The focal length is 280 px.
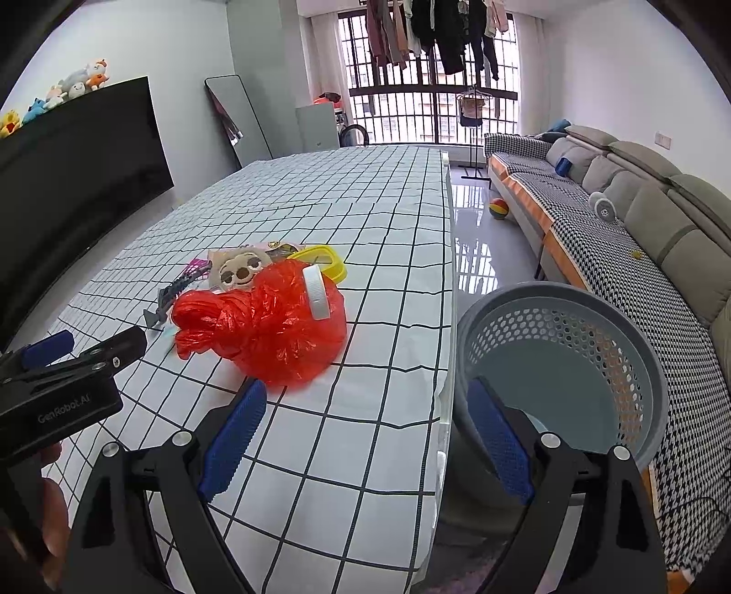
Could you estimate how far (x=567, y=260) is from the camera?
89.5 cm

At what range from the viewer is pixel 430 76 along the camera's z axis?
106.68 inches

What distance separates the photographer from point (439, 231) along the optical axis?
0.368 m

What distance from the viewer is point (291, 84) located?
1.723 metres

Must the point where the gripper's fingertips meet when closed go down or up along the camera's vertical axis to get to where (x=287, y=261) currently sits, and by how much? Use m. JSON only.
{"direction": "up", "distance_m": 0.079}

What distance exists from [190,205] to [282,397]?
80.5 cm

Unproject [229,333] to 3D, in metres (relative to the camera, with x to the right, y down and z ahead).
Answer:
(-0.087, 0.014, 0.162)

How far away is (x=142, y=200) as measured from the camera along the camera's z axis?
1.132 meters

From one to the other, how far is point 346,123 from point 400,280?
375.0 centimetres

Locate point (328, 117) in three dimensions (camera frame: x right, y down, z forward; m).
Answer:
(-0.316, -1.609, 1.911)

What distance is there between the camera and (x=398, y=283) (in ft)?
0.947

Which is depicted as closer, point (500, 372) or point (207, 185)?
point (500, 372)

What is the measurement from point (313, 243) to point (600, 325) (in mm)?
408

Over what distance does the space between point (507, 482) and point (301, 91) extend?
281.7 cm

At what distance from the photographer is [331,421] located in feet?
0.599

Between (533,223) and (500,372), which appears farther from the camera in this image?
(533,223)

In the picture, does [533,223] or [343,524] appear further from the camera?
[533,223]

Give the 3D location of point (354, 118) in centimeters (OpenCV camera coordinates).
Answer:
(-17.4, -266.7, 322.4)

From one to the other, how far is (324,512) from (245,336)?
0.121 meters

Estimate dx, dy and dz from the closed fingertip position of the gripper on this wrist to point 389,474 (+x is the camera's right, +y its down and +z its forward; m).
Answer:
(0.013, 0.061, 0.017)

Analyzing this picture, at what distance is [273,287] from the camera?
0.207 metres

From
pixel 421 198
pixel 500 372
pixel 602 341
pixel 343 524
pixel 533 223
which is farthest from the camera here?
pixel 533 223

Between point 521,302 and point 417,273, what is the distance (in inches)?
5.70

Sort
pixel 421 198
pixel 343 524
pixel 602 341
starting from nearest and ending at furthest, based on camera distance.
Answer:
pixel 343 524
pixel 602 341
pixel 421 198

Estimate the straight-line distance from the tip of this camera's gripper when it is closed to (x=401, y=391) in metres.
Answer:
0.071

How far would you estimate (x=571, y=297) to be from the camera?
0.961 ft

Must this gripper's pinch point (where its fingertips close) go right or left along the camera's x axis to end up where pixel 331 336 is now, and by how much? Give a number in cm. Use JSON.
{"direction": "left", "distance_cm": 2.8}
